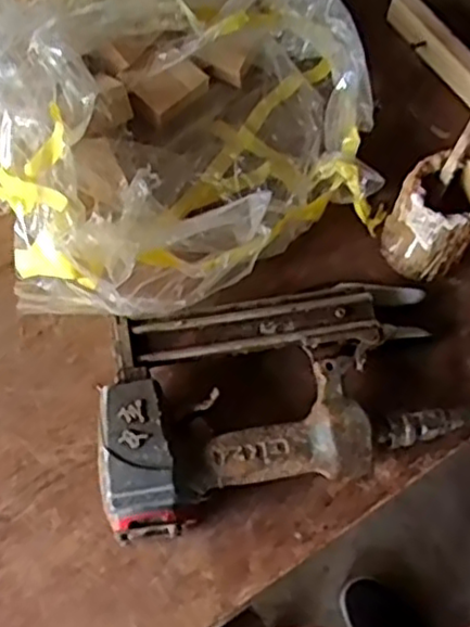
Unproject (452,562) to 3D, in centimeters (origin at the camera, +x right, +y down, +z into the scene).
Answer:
(34.3, 39.4, 120.4)

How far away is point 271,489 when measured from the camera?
55.5cm

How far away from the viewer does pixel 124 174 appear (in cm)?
60.5

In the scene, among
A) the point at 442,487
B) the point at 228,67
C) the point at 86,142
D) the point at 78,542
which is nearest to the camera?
the point at 78,542

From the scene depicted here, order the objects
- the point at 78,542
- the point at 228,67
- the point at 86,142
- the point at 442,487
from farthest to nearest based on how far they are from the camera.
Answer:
the point at 442,487 → the point at 228,67 → the point at 86,142 → the point at 78,542

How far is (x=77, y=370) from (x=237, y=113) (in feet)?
0.893

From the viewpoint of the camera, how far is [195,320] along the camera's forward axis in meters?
0.566

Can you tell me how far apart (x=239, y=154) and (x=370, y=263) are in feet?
0.495

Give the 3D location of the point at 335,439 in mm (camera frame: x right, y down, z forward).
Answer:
(70, 88, 526)

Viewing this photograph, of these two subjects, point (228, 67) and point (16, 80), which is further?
point (228, 67)

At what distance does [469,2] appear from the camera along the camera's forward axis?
0.736m

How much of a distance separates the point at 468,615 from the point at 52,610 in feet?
2.770

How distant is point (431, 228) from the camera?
56.3cm

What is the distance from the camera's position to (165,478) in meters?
0.500

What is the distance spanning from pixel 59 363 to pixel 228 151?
23.7cm

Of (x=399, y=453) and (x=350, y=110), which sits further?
(x=350, y=110)

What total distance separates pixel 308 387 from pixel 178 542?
6.11 inches

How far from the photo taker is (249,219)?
1.873 ft

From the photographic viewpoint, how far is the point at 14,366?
578 mm

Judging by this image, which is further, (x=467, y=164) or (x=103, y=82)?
(x=103, y=82)

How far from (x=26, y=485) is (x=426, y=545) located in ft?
2.734

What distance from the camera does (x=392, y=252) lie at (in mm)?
628

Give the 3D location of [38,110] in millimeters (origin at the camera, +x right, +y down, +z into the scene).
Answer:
(-152, -157, 567)
